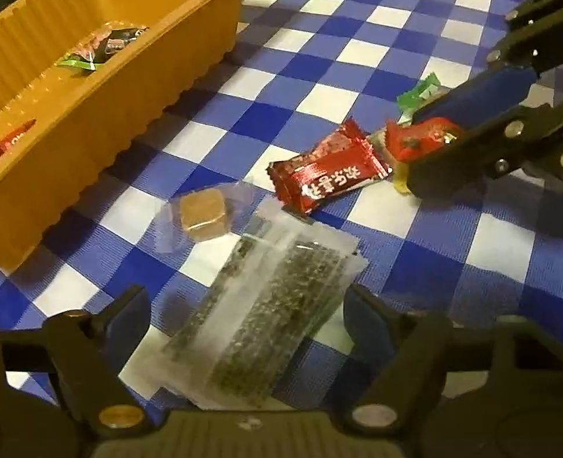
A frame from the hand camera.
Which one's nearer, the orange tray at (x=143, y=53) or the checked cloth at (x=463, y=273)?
The checked cloth

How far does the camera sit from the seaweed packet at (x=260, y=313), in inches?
~6.1 inches

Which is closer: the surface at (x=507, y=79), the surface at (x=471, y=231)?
The surface at (x=507, y=79)

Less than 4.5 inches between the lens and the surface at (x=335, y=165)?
No

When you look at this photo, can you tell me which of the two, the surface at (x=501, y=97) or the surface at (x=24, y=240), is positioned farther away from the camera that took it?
The surface at (x=24, y=240)

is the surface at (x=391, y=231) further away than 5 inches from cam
Yes

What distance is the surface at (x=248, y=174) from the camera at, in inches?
~8.6 inches

